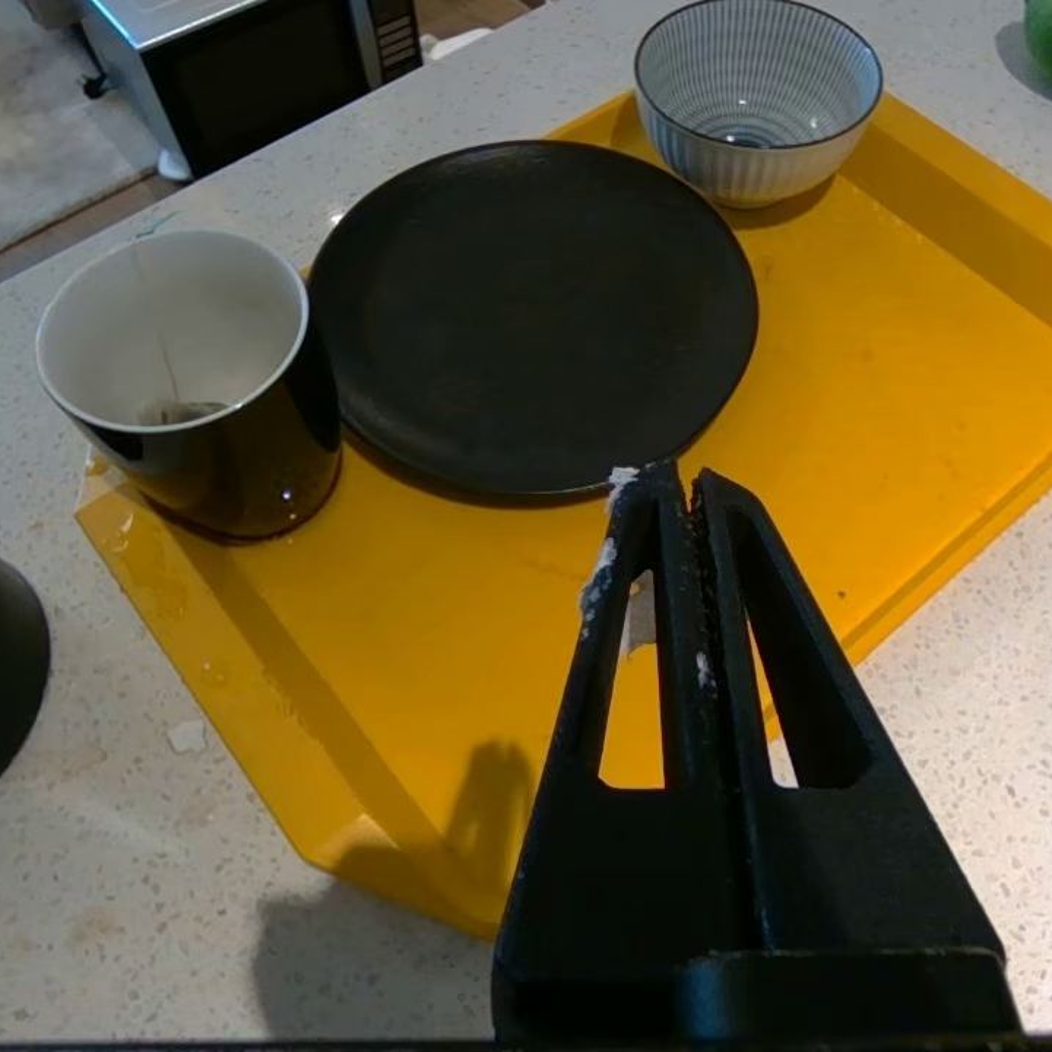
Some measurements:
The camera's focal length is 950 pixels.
> To get the yellow tray at (367, 637) out of the picture by the longest sideways route, do I slide it right or left?
right
> In normalised coordinates running from -1 at the left edge to +1 at the right edge, is the black mug's horizontal coordinate positive or negative?
negative
